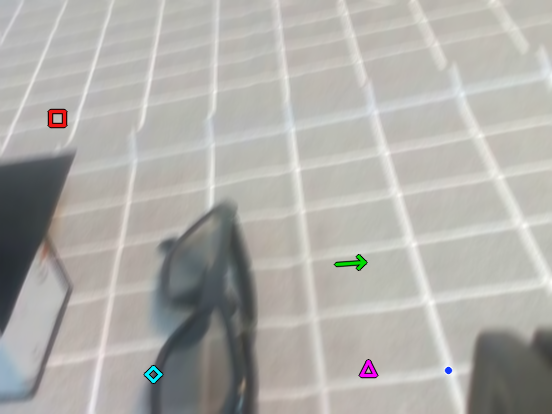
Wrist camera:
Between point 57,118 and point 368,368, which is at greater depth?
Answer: point 57,118
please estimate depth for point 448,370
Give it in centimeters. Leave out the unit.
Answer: 30.0
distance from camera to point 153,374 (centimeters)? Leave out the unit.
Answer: 31.9
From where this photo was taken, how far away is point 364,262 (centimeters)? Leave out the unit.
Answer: 35.9
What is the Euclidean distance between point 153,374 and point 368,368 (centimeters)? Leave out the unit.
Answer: 9.1
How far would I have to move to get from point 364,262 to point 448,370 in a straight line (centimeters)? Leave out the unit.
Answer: 7.5
